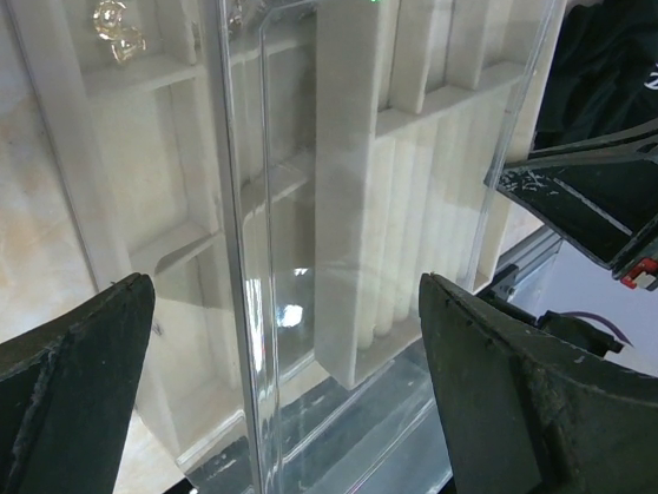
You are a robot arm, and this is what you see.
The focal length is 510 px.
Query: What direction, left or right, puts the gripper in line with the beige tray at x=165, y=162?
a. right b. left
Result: b
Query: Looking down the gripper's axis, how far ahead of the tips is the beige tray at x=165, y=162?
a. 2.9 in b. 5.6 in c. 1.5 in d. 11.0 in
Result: a
